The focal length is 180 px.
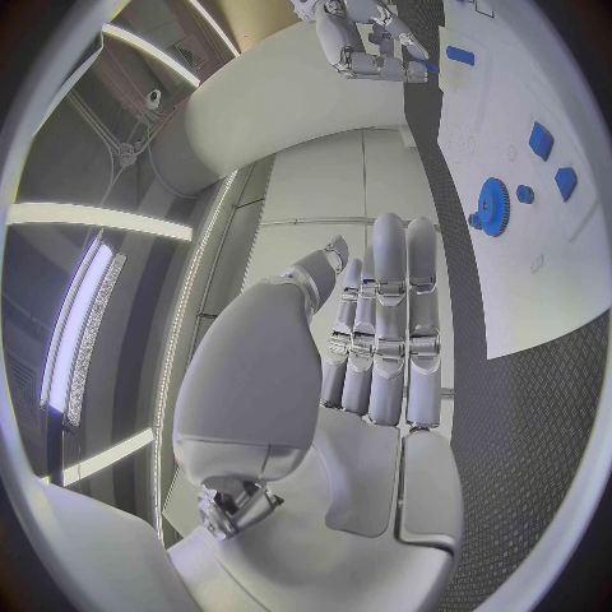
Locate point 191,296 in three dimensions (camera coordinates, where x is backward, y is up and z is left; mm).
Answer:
(-1534, 94, 1204)

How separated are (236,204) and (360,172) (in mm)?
1728

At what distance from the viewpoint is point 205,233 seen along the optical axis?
5.441ft

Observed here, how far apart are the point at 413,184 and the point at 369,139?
1.949ft

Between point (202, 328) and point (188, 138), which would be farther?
point (202, 328)

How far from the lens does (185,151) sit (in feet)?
3.708

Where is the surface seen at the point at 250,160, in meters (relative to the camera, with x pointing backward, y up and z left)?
(-1.432, 1.180, 0.588)

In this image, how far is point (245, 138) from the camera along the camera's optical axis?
1207mm

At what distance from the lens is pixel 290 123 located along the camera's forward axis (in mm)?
1137

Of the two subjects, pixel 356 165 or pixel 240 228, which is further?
pixel 240 228

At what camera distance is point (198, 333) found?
5.126 feet

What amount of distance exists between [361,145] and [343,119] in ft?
0.895

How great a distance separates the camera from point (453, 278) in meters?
0.306

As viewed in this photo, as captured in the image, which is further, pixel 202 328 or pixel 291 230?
pixel 202 328

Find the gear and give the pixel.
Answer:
[492, 205]

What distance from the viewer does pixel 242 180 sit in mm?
2204

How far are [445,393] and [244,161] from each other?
220.2 centimetres

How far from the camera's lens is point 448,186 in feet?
0.910
